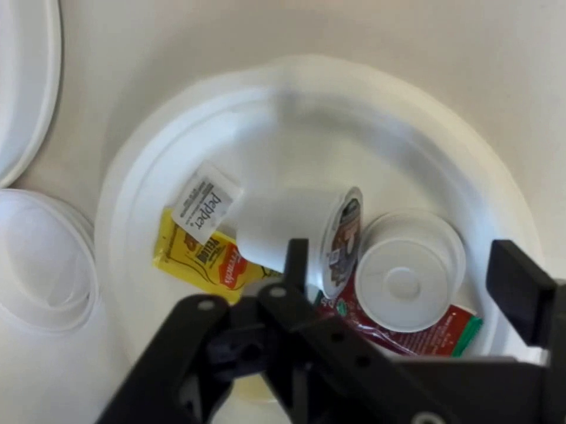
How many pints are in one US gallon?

There are 8 pints in one US gallon.

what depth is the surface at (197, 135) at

0.217 m

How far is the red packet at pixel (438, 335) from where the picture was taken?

0.205 m

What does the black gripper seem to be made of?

Probably hard plastic or metal

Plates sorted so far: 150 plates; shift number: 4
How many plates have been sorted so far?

So far, 150 plates have been sorted.

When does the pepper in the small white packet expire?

Can't tell from the photo

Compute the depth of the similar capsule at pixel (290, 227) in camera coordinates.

0.187 m

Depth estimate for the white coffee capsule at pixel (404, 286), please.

0.184 m

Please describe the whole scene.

A round white plate sits on a pale surface, holding two small white capsule-like cups and some condiment packets. A black gripper reaches in from the bottom of the view. Part of another white plate and some clear or whitish cups are visible at the left.

